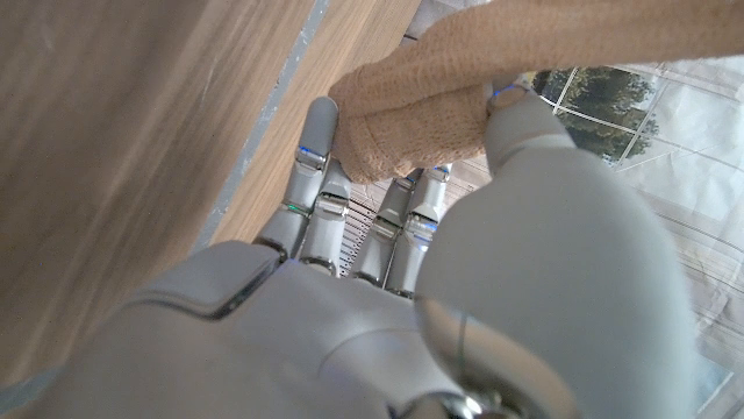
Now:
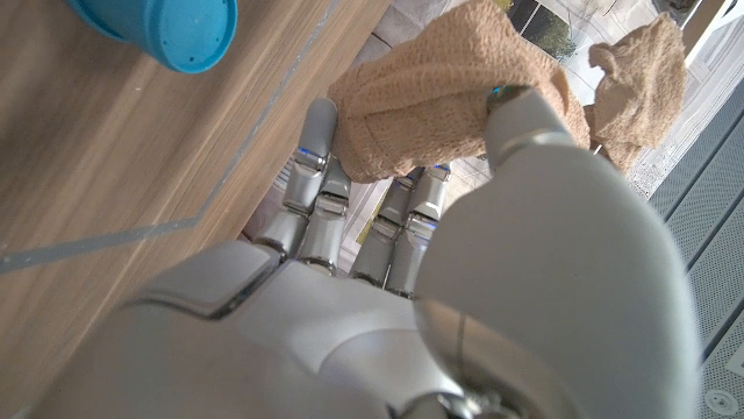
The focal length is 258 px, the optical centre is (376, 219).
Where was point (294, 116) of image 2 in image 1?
hidden
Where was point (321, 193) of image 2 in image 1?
moved
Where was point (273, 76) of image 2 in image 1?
[258, 62]
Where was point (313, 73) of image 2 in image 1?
[332, 78]
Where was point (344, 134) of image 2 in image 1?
moved
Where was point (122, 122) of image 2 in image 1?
out of view
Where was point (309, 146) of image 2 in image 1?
moved
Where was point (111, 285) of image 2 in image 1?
out of view
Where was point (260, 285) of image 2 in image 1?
on the gripper
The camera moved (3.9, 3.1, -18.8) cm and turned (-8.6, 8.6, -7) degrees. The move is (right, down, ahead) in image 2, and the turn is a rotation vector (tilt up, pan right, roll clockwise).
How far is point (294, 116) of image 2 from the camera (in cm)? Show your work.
In image 1: hidden, so can't triangulate
Estimated depth: about 51.0 cm
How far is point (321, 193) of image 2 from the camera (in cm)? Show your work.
In image 1: it moved, so can't triangulate
Estimated depth: about 12.2 cm
